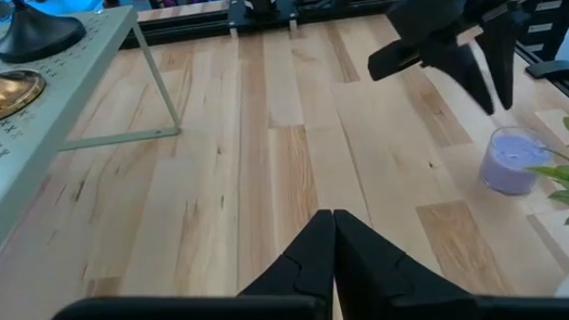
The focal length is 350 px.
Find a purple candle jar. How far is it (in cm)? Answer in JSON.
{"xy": [514, 161], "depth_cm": 31.1}
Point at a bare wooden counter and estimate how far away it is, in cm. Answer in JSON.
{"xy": [278, 175], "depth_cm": 37.4}
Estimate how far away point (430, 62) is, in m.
0.309
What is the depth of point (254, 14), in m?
0.634
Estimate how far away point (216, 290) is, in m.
0.284
